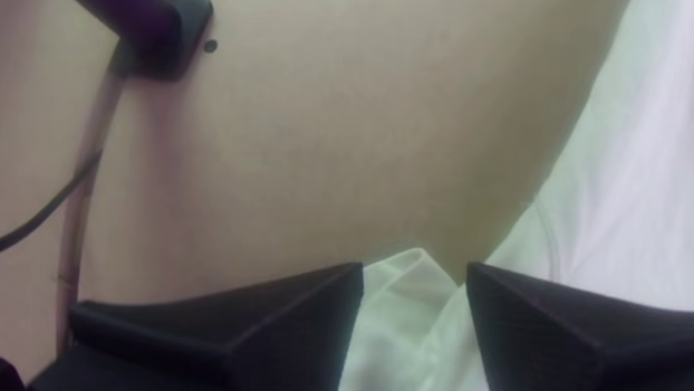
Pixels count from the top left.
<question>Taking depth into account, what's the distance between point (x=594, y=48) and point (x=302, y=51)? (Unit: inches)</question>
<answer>5.4in</answer>
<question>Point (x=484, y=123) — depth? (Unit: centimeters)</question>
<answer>14.8cm</answer>
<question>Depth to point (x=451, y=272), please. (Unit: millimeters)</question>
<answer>145mm</answer>
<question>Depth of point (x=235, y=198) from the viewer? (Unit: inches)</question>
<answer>6.2in</answer>
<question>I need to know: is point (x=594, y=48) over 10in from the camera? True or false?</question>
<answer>False</answer>
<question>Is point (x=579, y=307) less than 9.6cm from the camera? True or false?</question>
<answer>True</answer>
